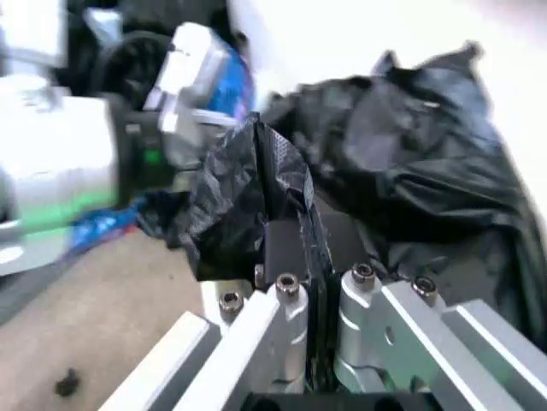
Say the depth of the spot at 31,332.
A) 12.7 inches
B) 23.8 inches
B
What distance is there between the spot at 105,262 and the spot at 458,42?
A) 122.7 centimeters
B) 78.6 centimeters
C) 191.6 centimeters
B
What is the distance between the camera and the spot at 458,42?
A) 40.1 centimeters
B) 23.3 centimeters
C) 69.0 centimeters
A
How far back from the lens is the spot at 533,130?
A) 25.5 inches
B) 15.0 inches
B
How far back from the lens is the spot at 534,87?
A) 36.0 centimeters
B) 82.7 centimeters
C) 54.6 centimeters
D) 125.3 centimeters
A
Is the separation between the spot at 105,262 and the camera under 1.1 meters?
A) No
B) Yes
B
